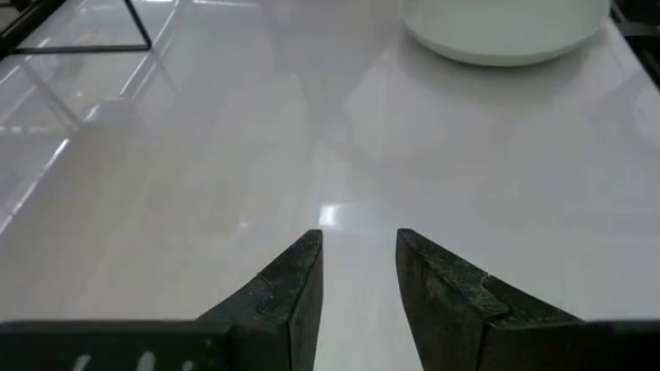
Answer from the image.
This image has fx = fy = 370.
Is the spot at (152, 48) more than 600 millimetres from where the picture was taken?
No.
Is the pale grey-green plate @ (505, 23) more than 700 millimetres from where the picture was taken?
No.
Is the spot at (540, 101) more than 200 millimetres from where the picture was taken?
Yes.
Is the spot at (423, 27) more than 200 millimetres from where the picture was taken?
Yes.
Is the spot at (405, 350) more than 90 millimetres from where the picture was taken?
Yes.
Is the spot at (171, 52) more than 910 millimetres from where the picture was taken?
No.
